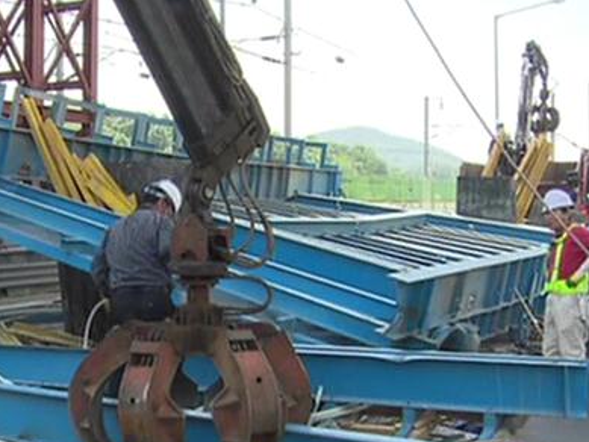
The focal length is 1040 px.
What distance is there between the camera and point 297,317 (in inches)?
301

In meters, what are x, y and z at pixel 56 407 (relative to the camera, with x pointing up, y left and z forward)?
(-1.12, 1.42, 6.08)

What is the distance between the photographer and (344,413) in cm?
702

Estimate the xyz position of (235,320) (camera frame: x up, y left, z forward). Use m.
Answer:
(-0.56, 0.33, 5.84)

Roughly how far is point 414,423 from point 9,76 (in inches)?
665

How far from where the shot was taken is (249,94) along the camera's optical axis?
534cm

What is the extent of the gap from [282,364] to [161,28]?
1.90m

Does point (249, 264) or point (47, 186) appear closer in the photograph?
point (249, 264)

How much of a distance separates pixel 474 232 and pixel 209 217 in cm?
797

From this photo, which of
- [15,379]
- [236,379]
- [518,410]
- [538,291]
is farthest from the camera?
[538,291]

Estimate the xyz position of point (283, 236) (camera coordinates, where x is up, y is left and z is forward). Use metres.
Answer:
(-0.13, 0.09, 8.21)

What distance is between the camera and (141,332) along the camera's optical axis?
17.4ft

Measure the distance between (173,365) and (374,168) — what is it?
74.8 metres

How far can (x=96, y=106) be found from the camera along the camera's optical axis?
11.6m

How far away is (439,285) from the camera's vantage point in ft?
26.1

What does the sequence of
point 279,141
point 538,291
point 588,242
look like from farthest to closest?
1. point 279,141
2. point 538,291
3. point 588,242

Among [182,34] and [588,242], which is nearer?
[182,34]

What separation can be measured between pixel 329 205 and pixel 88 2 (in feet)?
33.6

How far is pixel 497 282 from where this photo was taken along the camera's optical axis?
32.8 ft

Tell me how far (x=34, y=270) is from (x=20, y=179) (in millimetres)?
6442

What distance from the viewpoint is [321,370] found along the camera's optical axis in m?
6.72

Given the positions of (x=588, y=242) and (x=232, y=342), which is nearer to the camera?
(x=232, y=342)

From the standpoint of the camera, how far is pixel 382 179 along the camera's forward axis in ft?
184
